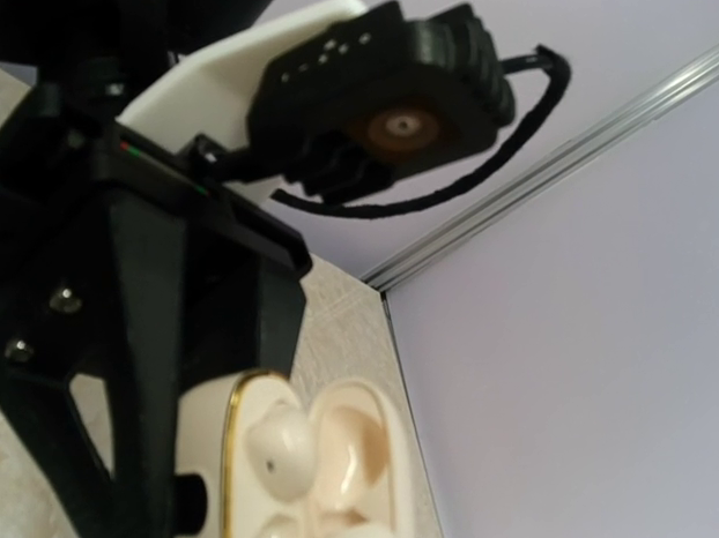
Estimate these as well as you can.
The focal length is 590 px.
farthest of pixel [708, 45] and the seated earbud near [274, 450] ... pixel [708, 45]
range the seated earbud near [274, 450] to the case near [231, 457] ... 0.8 cm
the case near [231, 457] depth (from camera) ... 10.0 cm
